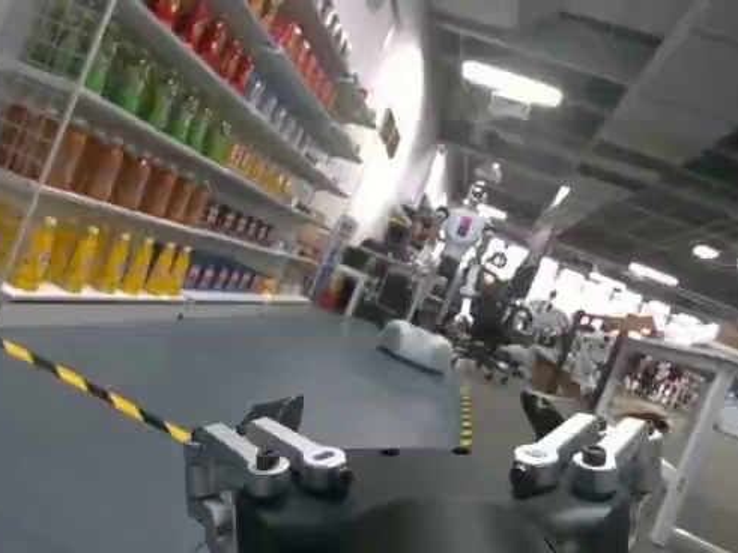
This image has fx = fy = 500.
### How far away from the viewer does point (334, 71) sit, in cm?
330.2 cm

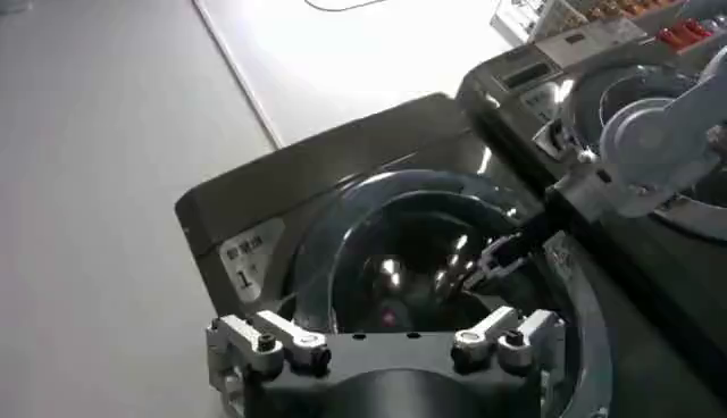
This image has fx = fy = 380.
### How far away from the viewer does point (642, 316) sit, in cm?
71.6 cm

